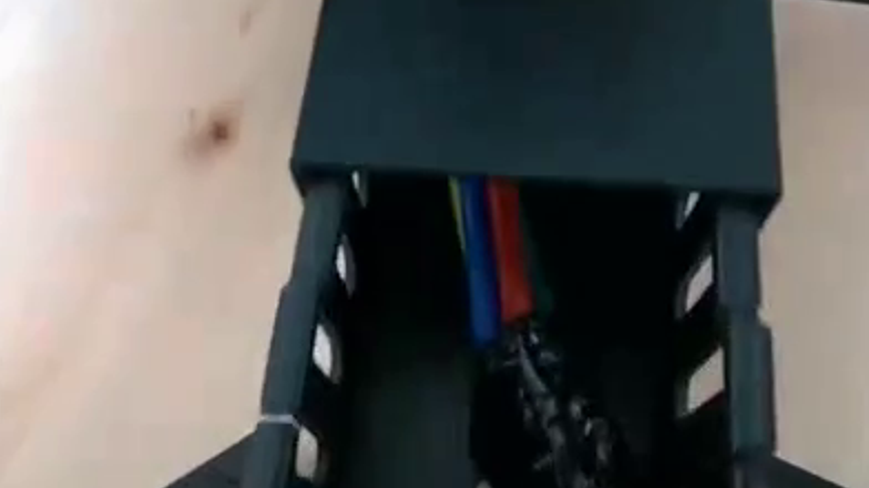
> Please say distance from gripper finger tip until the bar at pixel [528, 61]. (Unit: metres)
Distance from the claw tips to the bar at pixel [528, 61] is estimated at 0.06 metres.
